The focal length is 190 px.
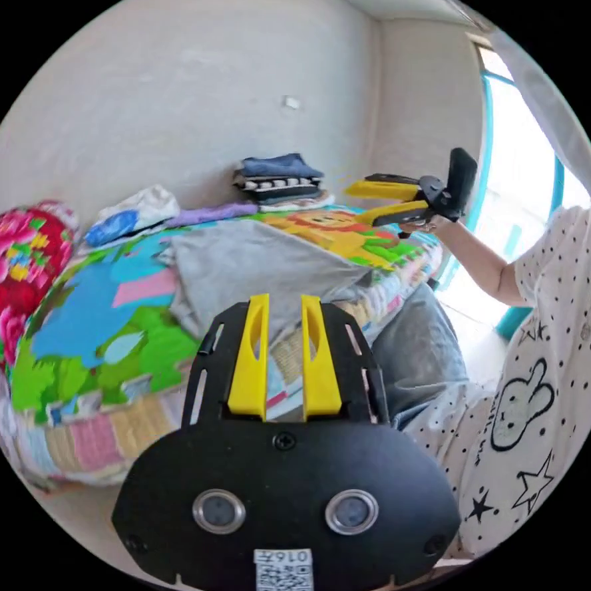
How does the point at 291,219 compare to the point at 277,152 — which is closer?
the point at 291,219

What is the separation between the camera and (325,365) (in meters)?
0.076

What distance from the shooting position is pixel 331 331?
92 mm

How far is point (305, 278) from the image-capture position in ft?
1.224

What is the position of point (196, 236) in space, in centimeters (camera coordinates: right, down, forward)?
(-32.0, -19.1, 54.0)

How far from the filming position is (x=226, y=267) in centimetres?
39.5

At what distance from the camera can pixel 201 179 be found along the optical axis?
94.9 centimetres

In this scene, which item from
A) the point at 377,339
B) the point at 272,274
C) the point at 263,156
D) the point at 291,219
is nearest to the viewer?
the point at 272,274

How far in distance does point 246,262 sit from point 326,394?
389 mm

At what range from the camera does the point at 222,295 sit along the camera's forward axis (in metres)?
0.321

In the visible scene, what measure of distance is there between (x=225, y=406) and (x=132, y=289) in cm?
45.2

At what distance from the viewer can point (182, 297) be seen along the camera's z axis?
0.321 m

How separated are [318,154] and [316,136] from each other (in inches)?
6.49

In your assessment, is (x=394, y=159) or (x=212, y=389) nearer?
(x=212, y=389)

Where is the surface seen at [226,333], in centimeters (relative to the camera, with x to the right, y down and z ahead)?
(-3.4, 1.9, 8.8)

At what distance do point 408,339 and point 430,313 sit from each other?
119 mm

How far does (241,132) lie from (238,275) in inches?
45.87

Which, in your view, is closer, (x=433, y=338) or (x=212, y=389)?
(x=212, y=389)

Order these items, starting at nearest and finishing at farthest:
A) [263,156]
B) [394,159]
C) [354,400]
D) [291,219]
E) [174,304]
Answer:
[354,400] < [174,304] < [291,219] < [263,156] < [394,159]

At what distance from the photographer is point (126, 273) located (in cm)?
38.9

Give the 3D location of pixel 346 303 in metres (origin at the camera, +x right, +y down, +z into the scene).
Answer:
(0.107, 0.016, 0.386)

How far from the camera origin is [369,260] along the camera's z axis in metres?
0.504

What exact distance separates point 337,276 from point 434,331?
0.390 meters
